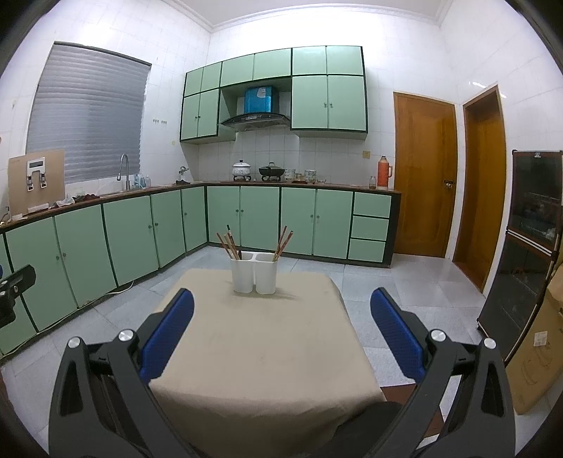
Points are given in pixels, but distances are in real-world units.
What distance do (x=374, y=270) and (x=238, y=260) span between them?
1.750m

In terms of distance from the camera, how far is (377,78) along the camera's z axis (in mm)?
2008

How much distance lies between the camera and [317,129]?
79.95 inches

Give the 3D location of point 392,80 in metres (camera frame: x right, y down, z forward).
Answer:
(1.371, -1.864, 1.951)

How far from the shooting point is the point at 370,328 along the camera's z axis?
3.918 ft

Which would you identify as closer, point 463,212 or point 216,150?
point 463,212

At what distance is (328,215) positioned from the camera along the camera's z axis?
210.3cm

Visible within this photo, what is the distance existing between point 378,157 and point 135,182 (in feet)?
9.190

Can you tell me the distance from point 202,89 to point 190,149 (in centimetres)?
90.0

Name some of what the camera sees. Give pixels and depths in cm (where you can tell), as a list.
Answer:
- dark glass cabinet (527, 254)
- white two-compartment utensil holder (254, 272): 68.4 cm
- cardboard box (538, 352)
- beige cloth (260, 345): 46.5 cm
- sink (117, 192)

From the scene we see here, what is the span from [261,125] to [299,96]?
2.182 ft

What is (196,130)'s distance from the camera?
241.5 centimetres

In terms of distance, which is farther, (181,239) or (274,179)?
(274,179)

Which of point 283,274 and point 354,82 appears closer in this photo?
point 283,274

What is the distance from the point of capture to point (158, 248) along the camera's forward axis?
177.5 centimetres

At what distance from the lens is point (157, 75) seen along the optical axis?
1.832 meters

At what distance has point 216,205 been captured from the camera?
245.7 centimetres

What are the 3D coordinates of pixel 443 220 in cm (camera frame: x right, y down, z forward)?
(203.8, -12.8, 218.8)
